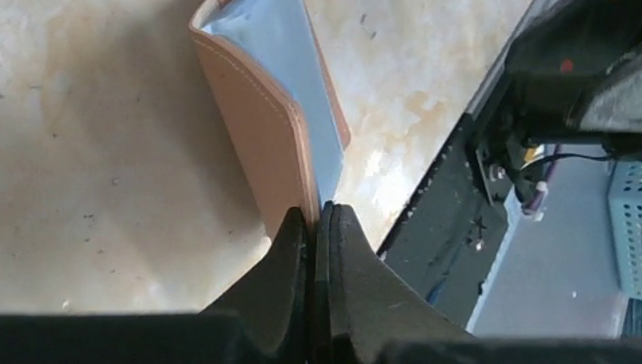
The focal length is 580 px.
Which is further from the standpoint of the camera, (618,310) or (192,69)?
(618,310)

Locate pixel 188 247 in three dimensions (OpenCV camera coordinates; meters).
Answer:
(-0.049, 0.024, 0.215)

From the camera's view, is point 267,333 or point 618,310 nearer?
point 267,333

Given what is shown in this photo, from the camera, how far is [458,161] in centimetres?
39.4

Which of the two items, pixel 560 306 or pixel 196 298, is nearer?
pixel 196 298

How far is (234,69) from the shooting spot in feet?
0.517

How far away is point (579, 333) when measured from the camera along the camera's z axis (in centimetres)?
67.6

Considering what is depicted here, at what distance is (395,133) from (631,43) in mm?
139

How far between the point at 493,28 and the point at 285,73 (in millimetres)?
276

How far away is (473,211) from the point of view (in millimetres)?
411

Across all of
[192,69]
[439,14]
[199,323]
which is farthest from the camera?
[439,14]

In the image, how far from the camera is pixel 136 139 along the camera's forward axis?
7.61 inches

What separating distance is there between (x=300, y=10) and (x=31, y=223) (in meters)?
0.124

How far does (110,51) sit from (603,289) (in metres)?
0.749

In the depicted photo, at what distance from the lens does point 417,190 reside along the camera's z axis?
0.358 metres

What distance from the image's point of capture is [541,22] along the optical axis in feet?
0.656

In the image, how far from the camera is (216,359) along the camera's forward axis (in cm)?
3.4

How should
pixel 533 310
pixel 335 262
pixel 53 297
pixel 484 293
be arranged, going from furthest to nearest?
pixel 533 310, pixel 484 293, pixel 53 297, pixel 335 262

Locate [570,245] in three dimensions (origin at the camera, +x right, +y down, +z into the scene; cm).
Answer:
(26.7, 6.7, 62.5)

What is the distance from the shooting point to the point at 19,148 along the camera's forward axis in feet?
0.534

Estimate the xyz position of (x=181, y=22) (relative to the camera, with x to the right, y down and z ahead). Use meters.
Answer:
(-0.050, -0.057, 0.204)

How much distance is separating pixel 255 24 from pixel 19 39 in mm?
75

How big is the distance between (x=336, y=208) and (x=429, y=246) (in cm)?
22.8
